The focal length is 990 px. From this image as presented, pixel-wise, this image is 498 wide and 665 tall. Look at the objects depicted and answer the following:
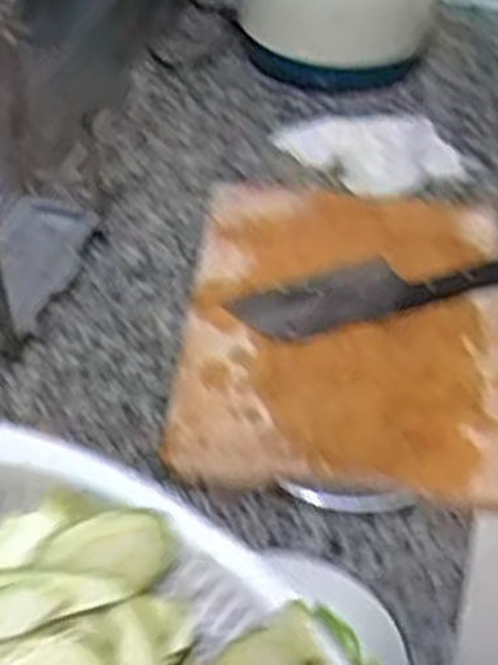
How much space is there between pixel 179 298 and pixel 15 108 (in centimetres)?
24.1

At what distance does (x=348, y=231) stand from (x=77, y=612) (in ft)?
2.05

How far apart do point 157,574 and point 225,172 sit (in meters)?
0.69

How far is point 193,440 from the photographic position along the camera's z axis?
0.77m

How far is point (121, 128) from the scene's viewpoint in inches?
44.01

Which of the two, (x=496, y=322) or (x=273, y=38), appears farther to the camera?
(x=273, y=38)

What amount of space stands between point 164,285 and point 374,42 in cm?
46.5

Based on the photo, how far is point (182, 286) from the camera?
925mm

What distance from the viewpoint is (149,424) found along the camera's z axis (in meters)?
0.80

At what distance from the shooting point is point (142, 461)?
0.78 m

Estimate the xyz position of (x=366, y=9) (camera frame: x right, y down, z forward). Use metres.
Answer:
(0.135, -0.370, 1.176)

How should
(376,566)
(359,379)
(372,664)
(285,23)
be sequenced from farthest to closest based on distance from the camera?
1. (285,23)
2. (359,379)
3. (376,566)
4. (372,664)

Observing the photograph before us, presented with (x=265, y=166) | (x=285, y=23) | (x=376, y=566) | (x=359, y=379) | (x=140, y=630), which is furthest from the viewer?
(x=285, y=23)

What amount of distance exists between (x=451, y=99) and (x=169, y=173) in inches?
14.61

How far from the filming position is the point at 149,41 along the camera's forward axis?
1.21 meters

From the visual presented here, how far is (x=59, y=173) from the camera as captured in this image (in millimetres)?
1003

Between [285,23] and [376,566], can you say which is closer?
[376,566]

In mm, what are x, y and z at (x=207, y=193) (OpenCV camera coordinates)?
(-43, -143, 1033)

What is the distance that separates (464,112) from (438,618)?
694mm

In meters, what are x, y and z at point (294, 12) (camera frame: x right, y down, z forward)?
(0.052, -0.371, 1.186)

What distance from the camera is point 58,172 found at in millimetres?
1001

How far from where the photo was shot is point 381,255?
0.95m

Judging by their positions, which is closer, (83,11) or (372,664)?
(372,664)
